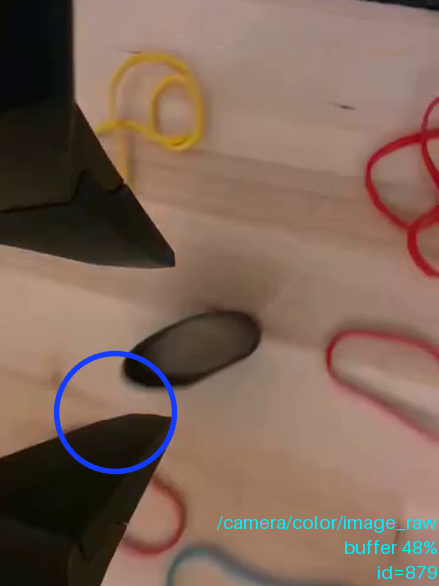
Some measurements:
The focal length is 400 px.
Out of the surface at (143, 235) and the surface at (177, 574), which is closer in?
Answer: the surface at (143, 235)
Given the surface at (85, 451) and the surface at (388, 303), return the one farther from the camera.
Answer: the surface at (388, 303)
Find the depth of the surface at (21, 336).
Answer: ~0.174 meters
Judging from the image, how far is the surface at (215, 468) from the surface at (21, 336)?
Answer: ~0.102 meters
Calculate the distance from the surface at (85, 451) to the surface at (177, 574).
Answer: ~0.110 meters
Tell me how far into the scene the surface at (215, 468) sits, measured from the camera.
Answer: ~0.159 meters
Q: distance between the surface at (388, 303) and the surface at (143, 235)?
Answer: ~0.106 meters
